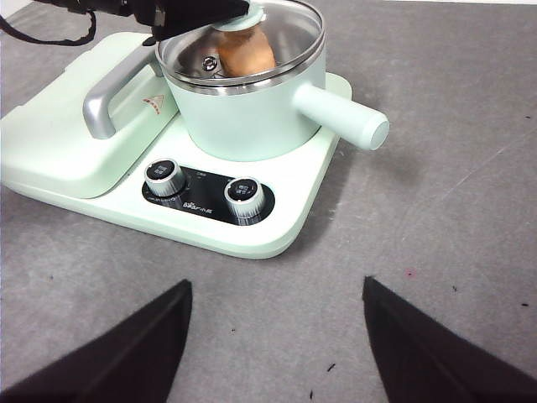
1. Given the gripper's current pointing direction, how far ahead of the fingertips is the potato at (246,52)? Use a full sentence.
The remaining forward travel before the fingers are even with the potato at (246,52) is 0.27 meters.
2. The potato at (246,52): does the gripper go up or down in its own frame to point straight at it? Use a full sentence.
In the gripper's own frame, the vertical direction toward the potato at (246,52) is up.
